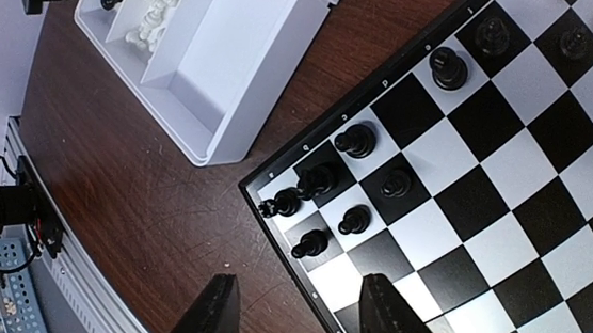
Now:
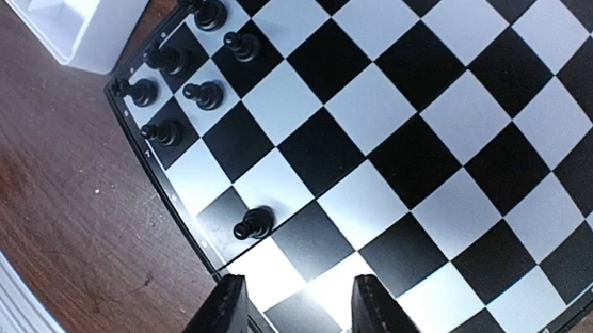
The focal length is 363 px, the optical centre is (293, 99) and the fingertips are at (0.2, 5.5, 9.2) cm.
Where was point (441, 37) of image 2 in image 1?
[572, 195]
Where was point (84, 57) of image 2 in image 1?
[219, 156]
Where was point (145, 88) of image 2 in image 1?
[289, 199]
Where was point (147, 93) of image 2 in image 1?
[291, 204]
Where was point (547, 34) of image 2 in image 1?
out of view
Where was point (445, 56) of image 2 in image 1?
[572, 211]
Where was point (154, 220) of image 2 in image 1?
[287, 300]
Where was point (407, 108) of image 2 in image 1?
[532, 253]
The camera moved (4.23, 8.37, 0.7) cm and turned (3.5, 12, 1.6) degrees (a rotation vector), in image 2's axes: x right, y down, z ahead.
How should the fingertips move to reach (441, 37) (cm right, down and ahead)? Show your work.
Same point in image 1: (572, 195)
Lens distortion: too large to triangulate
Depth ≈ 16.0 cm
Right of the camera ≈ 7.0 cm
Down from the camera ≈ -2.9 cm
From the fingertips = (right, down, depth) - fingertips = (7.0, -2.9, 16.0) - (0.2, 5.5, 9.2) = (6.8, -8.4, 6.8) cm
Between the fingers? no
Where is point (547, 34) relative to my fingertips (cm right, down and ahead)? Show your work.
Same point in image 1: out of view, so can't triangulate
Depth ≈ 14.3 cm
Right of the camera ≈ 12.2 cm
Down from the camera ≈ -3.1 cm
From the fingertips = (right, down, depth) - fingertips = (12.2, -3.1, 14.3) - (0.2, 5.5, 9.2) = (12.0, -8.6, 5.1) cm
Between the fingers? no
